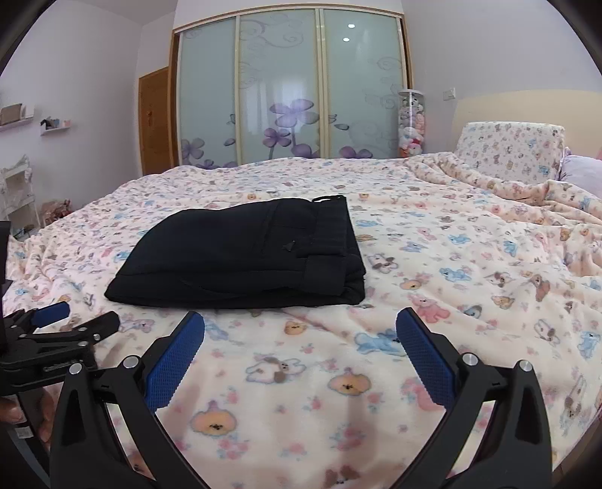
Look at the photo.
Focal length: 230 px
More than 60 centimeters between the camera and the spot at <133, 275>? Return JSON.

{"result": false}

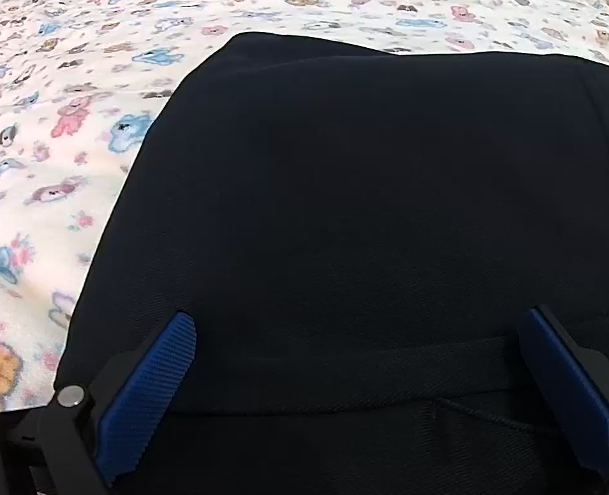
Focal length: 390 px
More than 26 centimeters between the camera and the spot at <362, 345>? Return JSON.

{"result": false}

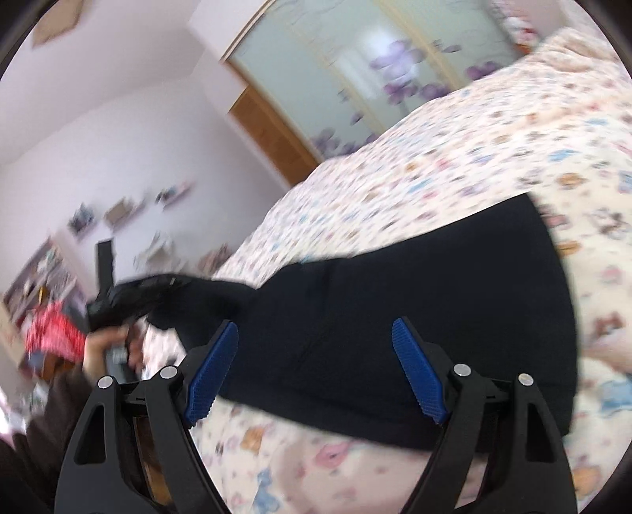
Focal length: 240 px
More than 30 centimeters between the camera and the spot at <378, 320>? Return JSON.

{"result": false}

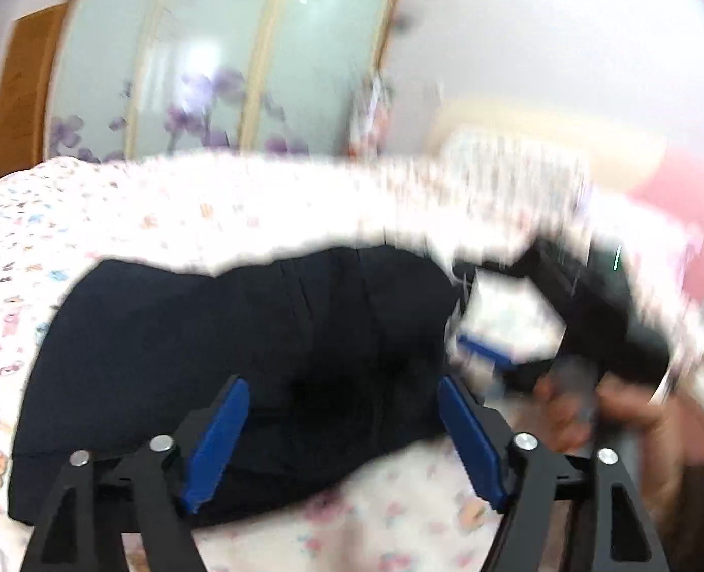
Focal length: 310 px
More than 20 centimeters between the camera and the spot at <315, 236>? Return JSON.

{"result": true}

